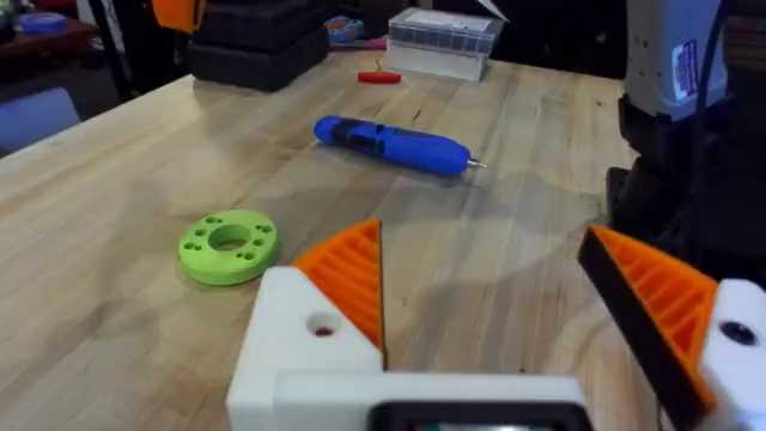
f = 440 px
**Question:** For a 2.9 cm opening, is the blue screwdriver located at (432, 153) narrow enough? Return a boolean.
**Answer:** false

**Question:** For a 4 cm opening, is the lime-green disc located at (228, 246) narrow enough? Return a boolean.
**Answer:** false

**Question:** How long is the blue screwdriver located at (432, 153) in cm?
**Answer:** roughly 22.8 cm

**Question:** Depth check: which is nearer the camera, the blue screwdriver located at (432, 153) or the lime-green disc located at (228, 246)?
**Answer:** the lime-green disc

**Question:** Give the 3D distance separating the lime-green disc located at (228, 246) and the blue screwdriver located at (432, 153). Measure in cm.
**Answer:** roughly 25.2 cm

